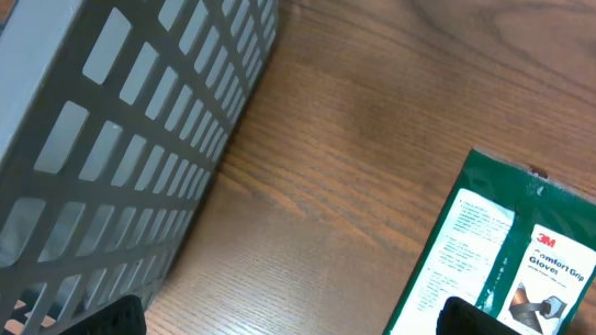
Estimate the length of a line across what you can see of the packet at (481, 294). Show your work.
Physical span ≈ 13.2 cm
Edge pixels: (418, 263), (562, 333)
Span in pixels = √((562 − 418)² + (333 − 263)²) = 160 px
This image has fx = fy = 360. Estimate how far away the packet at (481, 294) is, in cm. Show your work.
Distance = focal length × physical span ÷ span in pixels = 360 × 13.2 ÷ 160 = 29.7 cm
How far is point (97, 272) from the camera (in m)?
0.185
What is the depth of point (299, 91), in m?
0.360
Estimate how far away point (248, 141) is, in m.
0.359
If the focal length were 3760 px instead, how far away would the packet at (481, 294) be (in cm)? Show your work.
Distance = focal length × physical span ÷ span in pixels = 3760 × 13.2 ÷ 160 = 310.2 cm
